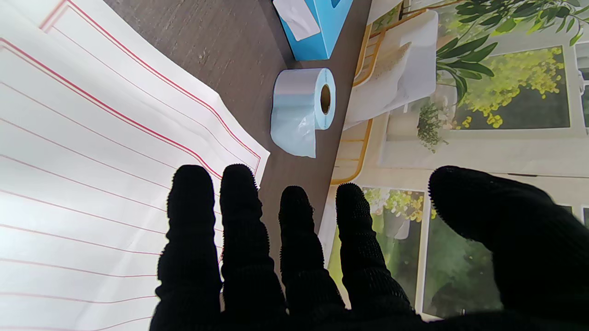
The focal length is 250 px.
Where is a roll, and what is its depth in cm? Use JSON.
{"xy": [303, 107], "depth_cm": 33.6}
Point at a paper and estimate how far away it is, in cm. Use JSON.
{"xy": [111, 117], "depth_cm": 17.1}
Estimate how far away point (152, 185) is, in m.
0.201
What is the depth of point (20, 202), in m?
0.133
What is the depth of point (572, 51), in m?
0.449
